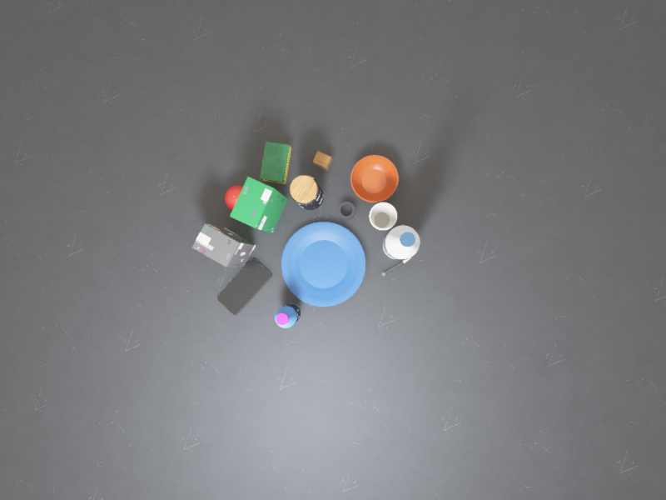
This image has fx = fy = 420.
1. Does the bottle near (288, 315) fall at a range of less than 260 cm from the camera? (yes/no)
yes
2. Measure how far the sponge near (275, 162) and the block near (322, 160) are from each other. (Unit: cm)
~12.7 cm
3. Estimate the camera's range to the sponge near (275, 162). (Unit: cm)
~114.9 cm
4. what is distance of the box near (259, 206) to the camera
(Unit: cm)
~99.6 cm
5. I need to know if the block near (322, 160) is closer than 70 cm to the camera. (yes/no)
no
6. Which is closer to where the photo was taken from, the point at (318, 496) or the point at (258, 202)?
the point at (258, 202)
